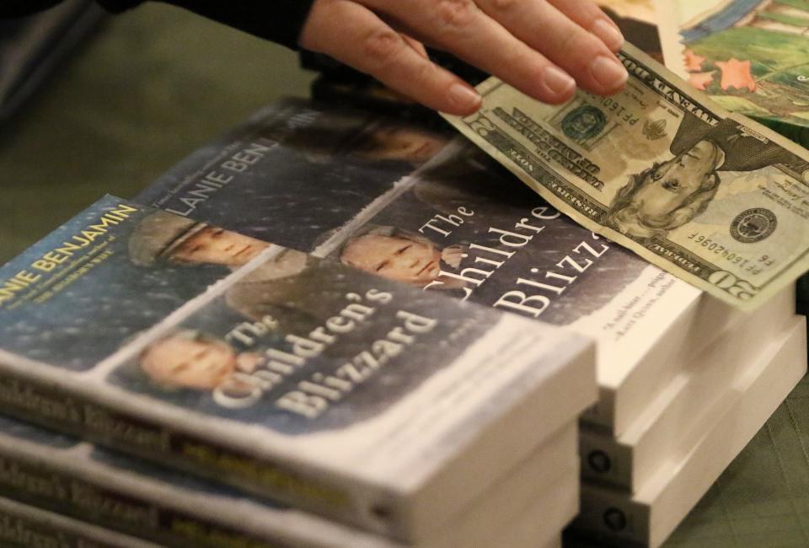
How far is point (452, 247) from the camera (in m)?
1.110
